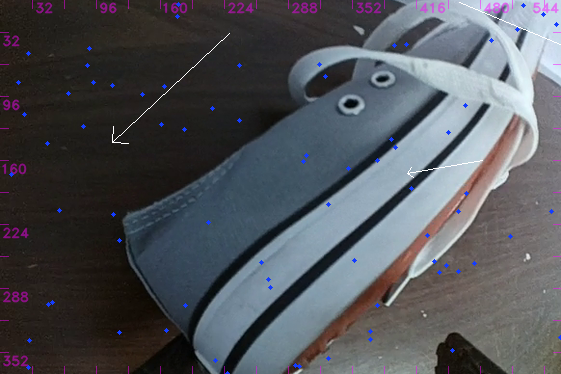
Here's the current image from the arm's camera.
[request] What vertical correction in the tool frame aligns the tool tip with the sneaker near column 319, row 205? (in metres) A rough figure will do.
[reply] Up 0.05 m.
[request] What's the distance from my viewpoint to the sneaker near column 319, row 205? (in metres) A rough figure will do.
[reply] 0.07 m.
